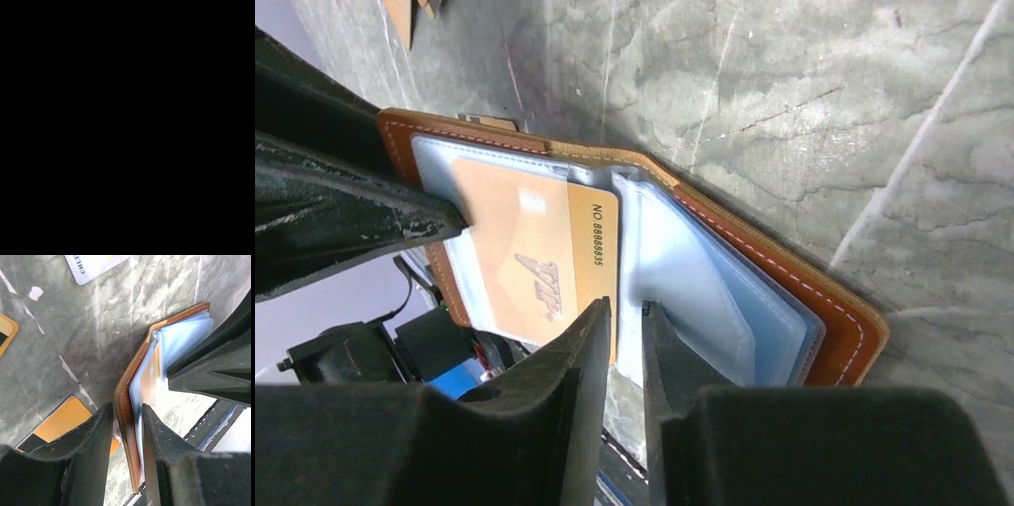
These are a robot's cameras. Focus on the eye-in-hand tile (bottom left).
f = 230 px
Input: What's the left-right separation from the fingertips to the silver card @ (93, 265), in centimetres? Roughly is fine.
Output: left 2
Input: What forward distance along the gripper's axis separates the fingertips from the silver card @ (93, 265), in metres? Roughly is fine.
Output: 0.05
